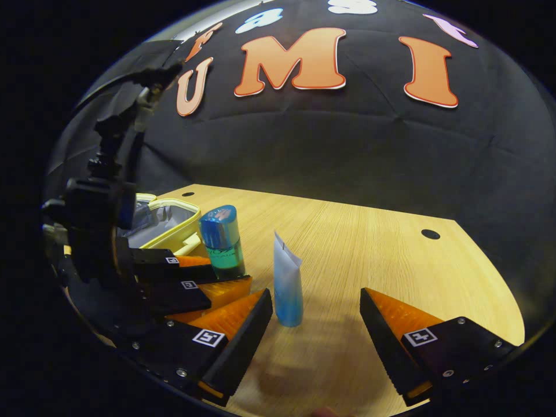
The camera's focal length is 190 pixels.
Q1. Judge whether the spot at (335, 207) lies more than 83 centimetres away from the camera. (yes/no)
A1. no

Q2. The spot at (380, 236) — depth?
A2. 0.382 metres

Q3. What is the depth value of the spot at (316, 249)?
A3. 0.359 metres

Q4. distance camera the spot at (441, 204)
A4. 0.402 metres

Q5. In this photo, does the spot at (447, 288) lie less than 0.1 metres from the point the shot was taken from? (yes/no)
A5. no

